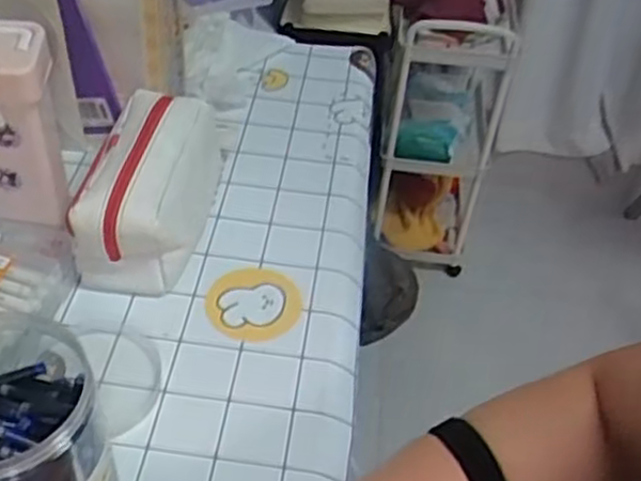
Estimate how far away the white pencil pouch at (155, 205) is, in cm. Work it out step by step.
Edge pixels: (185, 96), (106, 290)
Physical span ≈ 18.1 cm
Span in the image = sqrt((185 - 106)^2 + (290 - 96)^2) = 209 px
Focal length ≈ 760 px
Distance = focal length * physical span / span in the image = 760 * 18.1 / 209 = 65.8 cm
